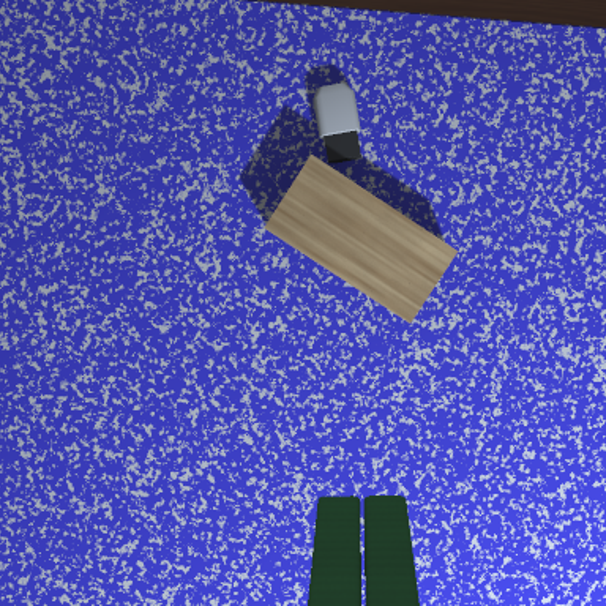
**How would you describe where the plug is, relative to the fingers, on all three gripper axes, in meters?**
0.014 left, then 0.082 up, then 0.273 forward

**Move the end effector until it points at the spot at (177, 78) — how far in each direction, sideways and vertical, in meters?**
0.124 left, then 0.110 up

**how far the block from gripper fingers
Use meters.**
0.237

